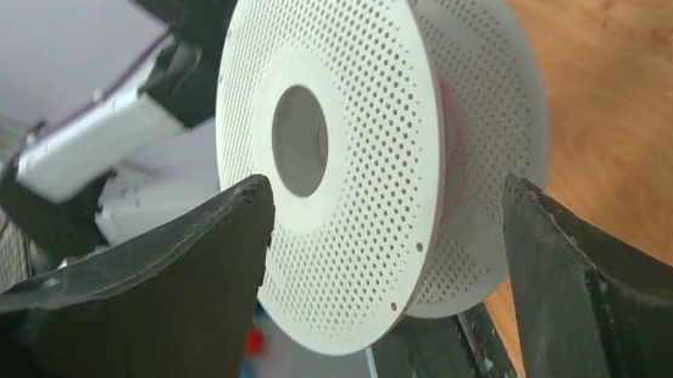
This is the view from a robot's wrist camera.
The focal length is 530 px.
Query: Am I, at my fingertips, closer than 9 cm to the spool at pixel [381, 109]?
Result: Yes.
